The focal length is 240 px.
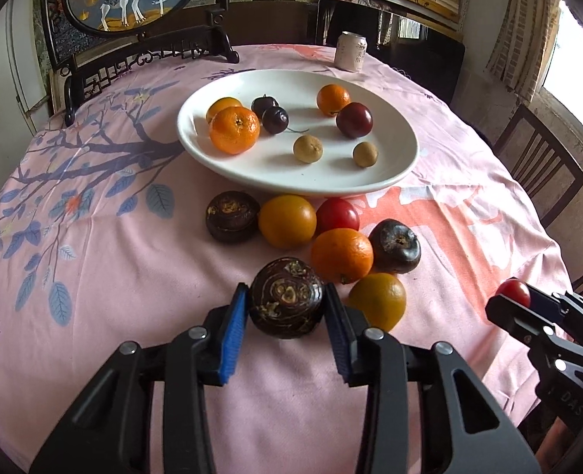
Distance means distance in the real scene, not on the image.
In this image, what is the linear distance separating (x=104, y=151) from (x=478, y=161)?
517mm

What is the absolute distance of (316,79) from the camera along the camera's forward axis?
0.291 meters

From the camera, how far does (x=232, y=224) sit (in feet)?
0.502

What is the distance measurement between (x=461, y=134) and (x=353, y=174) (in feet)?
0.914

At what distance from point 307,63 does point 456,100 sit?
1338mm

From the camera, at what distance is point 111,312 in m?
0.122

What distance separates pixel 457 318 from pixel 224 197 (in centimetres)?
20.1

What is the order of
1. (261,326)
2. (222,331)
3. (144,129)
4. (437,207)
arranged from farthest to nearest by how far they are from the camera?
(144,129) → (437,207) → (261,326) → (222,331)

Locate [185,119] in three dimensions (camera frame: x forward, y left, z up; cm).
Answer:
(19.5, 10.3, 11.3)

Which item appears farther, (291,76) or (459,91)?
(459,91)

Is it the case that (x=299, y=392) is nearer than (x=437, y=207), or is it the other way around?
(x=299, y=392)

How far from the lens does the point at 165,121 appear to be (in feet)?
0.802

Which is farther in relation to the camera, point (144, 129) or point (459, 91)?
point (459, 91)

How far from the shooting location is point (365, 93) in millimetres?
273

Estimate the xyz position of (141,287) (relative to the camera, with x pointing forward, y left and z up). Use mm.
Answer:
(137, 101, -35)

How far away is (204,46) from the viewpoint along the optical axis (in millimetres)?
390

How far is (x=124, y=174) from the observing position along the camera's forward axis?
19.2cm

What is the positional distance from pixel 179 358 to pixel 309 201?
0.136m

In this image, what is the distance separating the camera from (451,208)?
0.679ft

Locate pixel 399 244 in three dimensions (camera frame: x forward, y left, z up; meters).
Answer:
(0.153, -0.075, -0.006)

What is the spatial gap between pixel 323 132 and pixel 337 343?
22.1cm

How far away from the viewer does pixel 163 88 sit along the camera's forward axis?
0.298m

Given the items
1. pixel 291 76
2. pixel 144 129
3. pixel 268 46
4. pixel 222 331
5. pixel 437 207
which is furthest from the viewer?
pixel 268 46
